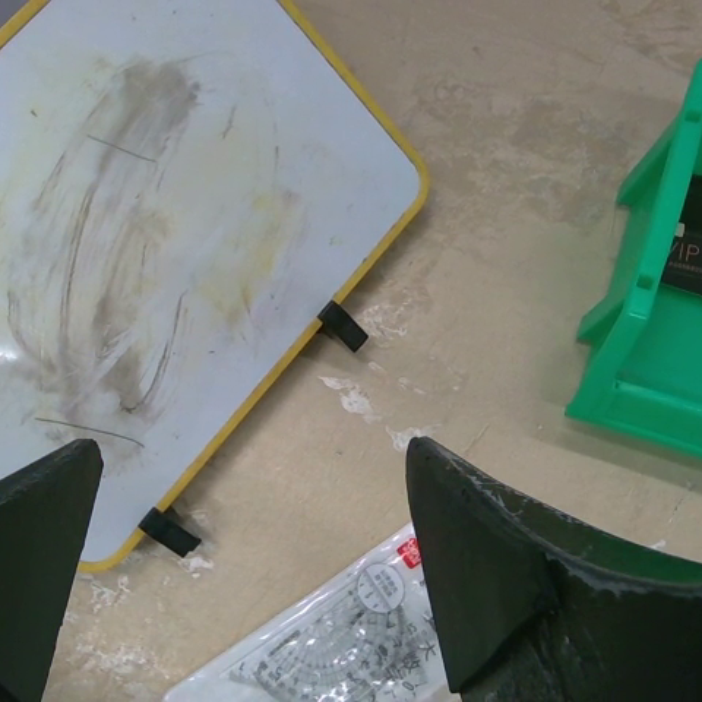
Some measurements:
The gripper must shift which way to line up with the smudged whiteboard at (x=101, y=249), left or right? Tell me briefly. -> I'm going with left.
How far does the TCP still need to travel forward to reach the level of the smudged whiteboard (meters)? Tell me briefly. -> Around 0.149 metres forward.
